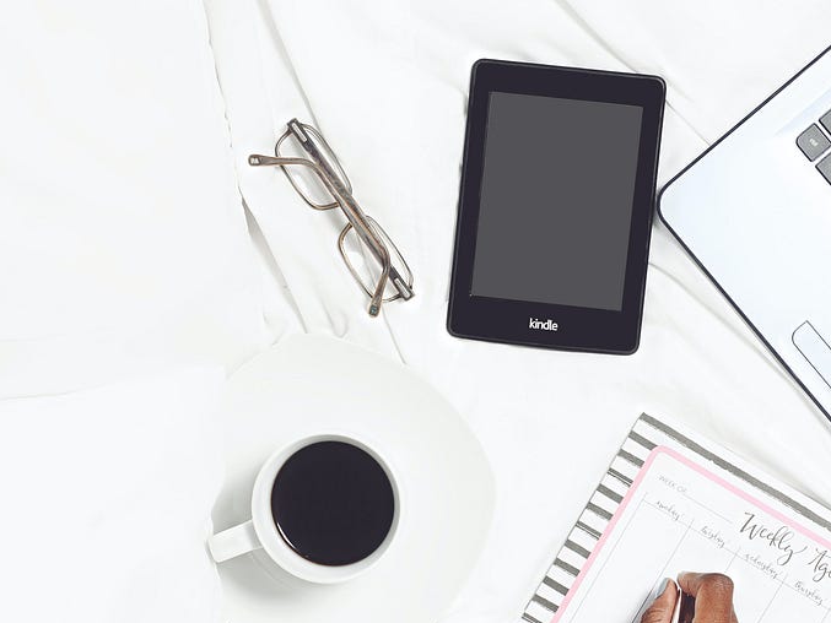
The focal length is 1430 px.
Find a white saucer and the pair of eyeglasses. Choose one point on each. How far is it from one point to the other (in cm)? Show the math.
White saucer: at (425, 519), depth ≈ 85.3 cm
Pair of eyeglasses: at (339, 195), depth ≈ 87.4 cm
Offset in the image plane ≈ 20.6 cm
Depth offset = 87.4 − 85.3 = 2.1 cm
Straight-line distance = √(offset in the image plane² + depth offset²) = √(20.6² + 2.1²) = 20.7 cm
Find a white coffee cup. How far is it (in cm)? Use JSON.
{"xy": [273, 535], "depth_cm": 78.9}
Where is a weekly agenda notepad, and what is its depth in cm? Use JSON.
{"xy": [782, 611], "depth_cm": 88.6}
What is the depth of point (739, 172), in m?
0.860
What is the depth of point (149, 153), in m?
0.791
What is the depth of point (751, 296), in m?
0.869
